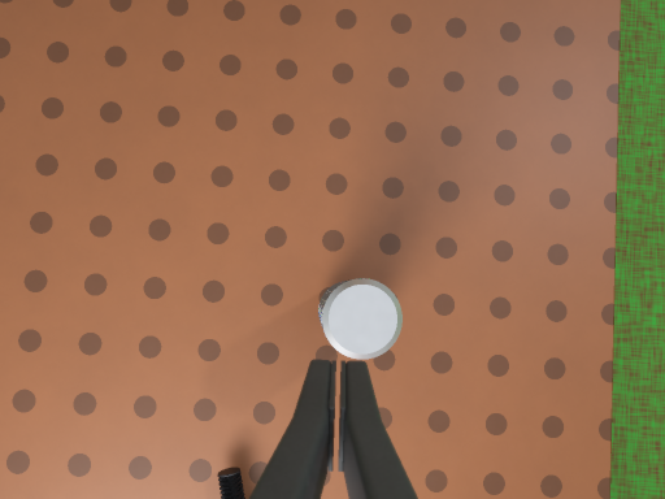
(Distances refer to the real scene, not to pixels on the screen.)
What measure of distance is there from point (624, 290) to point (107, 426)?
104.8cm

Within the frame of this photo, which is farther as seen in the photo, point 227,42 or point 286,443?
point 227,42

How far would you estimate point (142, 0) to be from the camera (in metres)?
0.504

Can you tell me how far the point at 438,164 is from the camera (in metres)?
0.506

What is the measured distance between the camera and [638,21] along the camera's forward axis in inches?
46.99

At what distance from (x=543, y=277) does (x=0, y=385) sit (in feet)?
1.595

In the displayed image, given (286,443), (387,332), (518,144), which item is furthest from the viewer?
(518,144)

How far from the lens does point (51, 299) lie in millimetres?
482

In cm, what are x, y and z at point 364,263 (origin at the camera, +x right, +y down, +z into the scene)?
(2.9, 1.2, 49.6)

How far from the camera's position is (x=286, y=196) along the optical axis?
497 millimetres

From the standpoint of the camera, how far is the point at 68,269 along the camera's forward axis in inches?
19.07

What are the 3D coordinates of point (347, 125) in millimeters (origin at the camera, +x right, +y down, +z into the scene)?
(14, -113, 505)

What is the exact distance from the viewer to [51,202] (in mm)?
488

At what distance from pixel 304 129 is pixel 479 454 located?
329 mm

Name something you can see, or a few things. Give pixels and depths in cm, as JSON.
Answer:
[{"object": "can", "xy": [360, 317], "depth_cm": 35.9}]

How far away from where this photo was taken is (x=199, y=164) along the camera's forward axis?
49.6 centimetres

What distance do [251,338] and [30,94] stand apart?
11.56 inches
